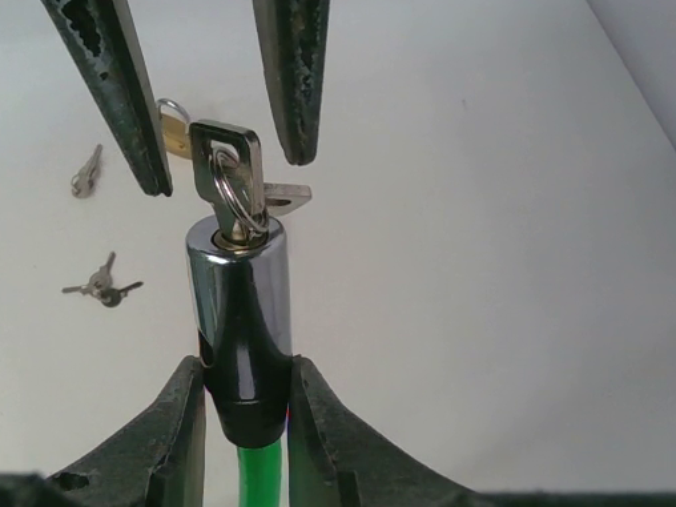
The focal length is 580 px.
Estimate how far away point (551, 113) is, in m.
0.52
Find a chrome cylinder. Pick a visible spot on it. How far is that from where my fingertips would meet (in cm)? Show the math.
Where the fingertips would meet: pixel (250, 370), depth ≈ 14.9 cm
Chrome cylinder: pixel (237, 277), depth ≈ 11.7 cm
Forward = object depth - fingertip depth = 11.7 - 14.9 = -3.2 cm
Right of the fingertips ≈ -0.2 cm
Down from the fingertips ≈ -2.2 cm
Straight-line distance = √(forward² + right² + down²) = √((-3.2)² + (-0.2)² + (-2.2)²) = 3.9 cm
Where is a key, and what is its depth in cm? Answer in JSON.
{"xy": [84, 177], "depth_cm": 44.6}
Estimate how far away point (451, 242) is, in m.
0.47
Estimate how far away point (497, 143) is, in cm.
50.2
